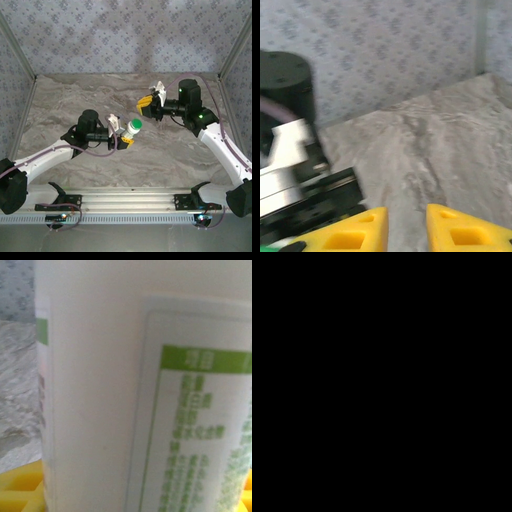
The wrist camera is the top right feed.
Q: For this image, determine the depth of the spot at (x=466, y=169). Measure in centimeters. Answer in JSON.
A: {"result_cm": 50.0}
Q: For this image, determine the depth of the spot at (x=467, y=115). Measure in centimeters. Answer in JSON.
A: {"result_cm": 64.5}
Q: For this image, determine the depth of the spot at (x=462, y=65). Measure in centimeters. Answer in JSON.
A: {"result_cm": 83.9}
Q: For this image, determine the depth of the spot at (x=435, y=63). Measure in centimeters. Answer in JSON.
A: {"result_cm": 80.3}
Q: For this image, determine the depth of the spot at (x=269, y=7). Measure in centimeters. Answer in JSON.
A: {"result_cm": 59.1}
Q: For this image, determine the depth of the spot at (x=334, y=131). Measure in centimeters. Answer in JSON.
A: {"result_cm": 72.8}
